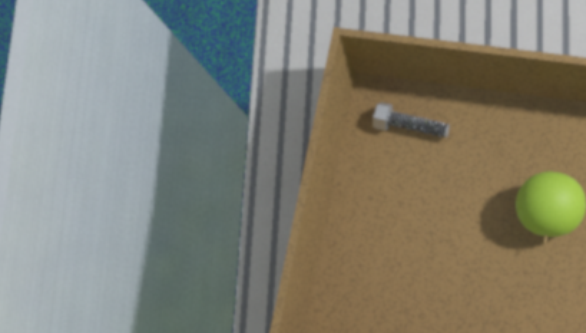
pixel (90,115) or pixel (427,312) in front - Pixel (427,312).
Euclidean distance pixel (527,217) to the bolt seen at (407,121) - 205 mm.
the bolt seen at (407,121) depth - 1026 mm.
pixel (527,217) distance from viewpoint - 916 mm.
pixel (538,79) depth - 967 mm.
pixel (99,256) depth value - 1185 mm.
